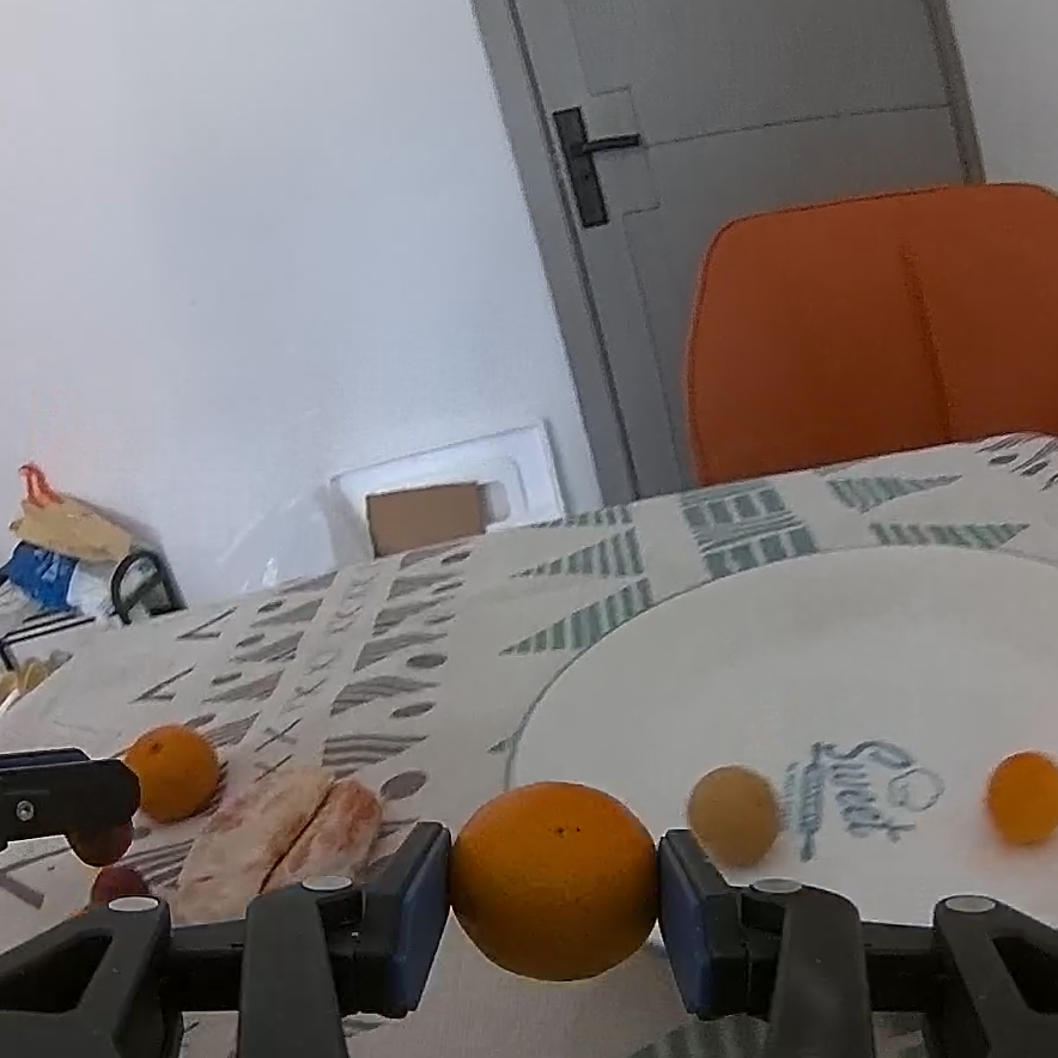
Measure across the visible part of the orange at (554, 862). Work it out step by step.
Real span ≈ 3.0 cm
Endpoints: (554, 782), (554, 982)
Apparent span = 982 - 782 = 200 px
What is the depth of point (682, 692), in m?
0.306
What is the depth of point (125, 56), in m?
1.410
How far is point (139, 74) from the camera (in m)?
1.431
